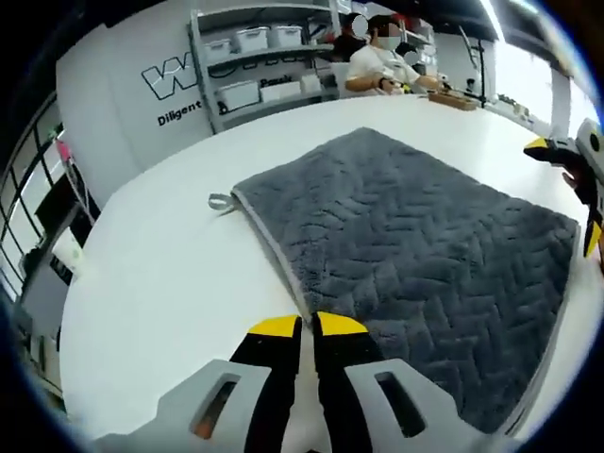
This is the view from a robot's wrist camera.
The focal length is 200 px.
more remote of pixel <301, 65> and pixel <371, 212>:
pixel <301, 65>
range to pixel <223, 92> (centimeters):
149.9
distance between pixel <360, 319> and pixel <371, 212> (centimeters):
8.6
